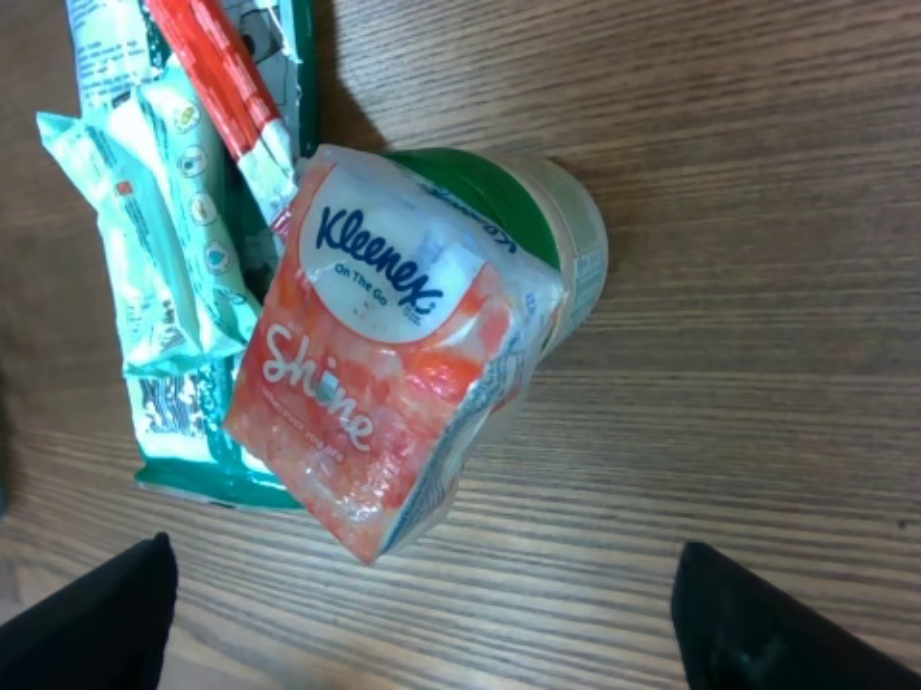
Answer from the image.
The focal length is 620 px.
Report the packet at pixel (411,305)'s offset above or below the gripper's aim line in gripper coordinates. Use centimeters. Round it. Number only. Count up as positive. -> 3
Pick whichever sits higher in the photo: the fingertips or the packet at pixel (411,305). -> the packet at pixel (411,305)
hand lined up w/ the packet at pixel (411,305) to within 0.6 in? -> no
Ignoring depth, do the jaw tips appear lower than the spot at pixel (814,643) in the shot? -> no
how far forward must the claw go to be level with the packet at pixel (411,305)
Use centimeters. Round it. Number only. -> 3
